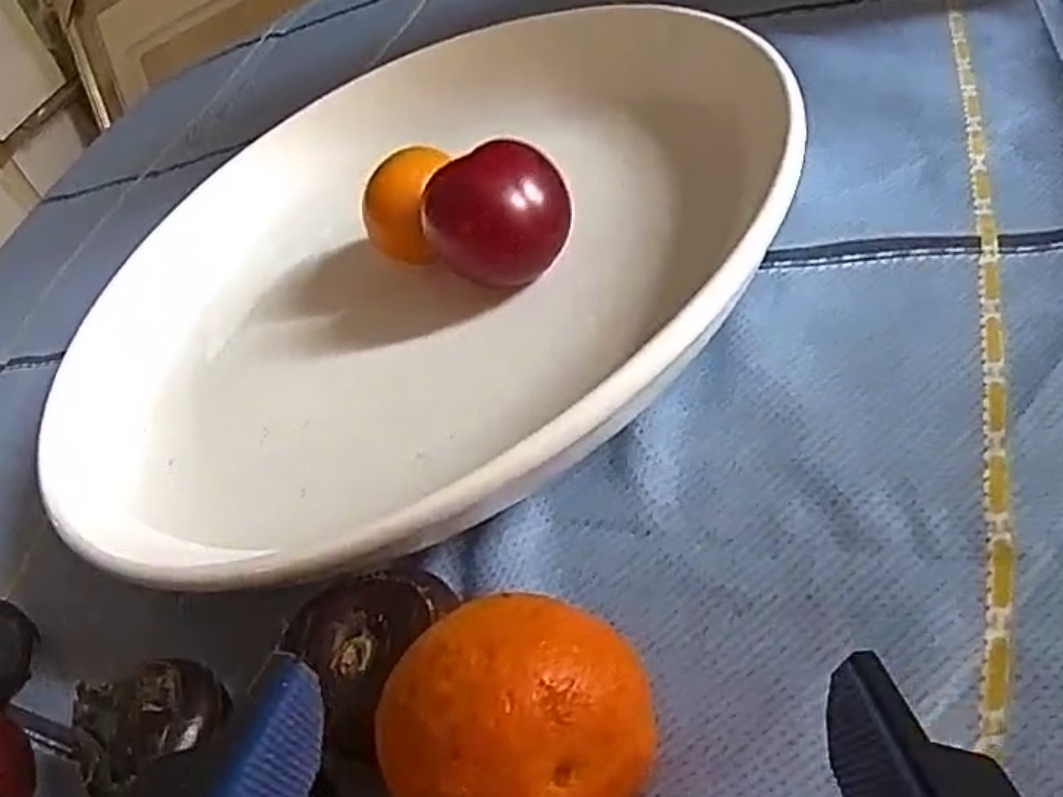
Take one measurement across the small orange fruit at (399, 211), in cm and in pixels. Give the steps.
Physical size: about 3.6 cm
Edge pixels: (390, 259), (412, 145)
Size in the image = sqrt((412 - 390)^2 + (259 - 145)^2) = 116 px
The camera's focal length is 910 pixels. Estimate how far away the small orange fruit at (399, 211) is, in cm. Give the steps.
Distance = focal length * physical size / size in the image = 910 * 3.6 / 116 = 28.2 cm
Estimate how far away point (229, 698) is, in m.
0.20
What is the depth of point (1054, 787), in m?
0.13
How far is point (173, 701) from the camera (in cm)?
18.4
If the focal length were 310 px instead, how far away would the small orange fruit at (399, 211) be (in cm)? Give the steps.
Distance = focal length * physical size / size in the image = 310 * 3.6 / 116 = 9.6 cm
